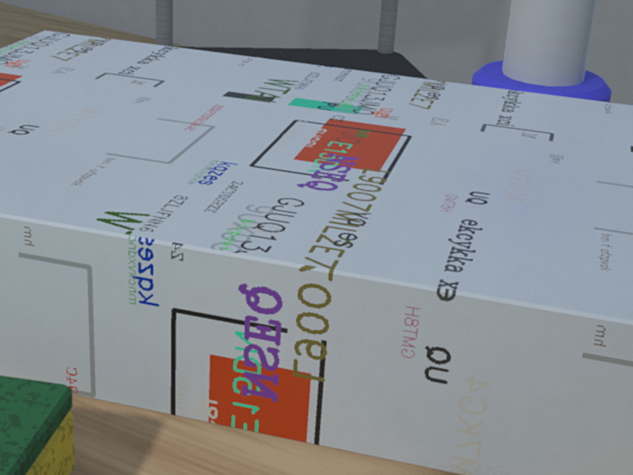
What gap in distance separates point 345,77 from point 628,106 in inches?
4.44

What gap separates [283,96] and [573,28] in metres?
0.17

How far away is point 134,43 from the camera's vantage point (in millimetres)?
453

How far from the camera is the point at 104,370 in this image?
0.29 meters

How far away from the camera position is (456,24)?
3035 mm

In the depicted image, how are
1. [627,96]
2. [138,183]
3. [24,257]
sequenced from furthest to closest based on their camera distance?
1. [627,96]
2. [138,183]
3. [24,257]

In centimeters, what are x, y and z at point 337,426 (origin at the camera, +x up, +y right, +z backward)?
(-5.0, 0.6, -27.4)

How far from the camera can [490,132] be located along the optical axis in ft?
1.21

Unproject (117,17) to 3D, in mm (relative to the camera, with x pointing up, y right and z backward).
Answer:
(798, -723, -3779)

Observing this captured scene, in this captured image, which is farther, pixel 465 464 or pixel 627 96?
pixel 627 96

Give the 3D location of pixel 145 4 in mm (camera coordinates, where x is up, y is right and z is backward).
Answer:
(825, -607, -3685)

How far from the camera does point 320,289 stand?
259 millimetres

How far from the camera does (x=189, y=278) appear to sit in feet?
0.88

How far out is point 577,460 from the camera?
25.9cm

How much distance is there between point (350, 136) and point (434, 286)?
0.371ft

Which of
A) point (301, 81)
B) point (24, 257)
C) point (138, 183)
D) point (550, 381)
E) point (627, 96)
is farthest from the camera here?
point (627, 96)

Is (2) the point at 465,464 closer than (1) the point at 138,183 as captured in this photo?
Yes

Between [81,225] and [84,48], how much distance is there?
188 millimetres

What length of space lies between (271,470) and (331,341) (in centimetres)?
3.7

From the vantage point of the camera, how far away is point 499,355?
253 mm

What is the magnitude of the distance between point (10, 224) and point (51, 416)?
0.06m

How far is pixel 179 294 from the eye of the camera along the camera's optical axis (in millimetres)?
271
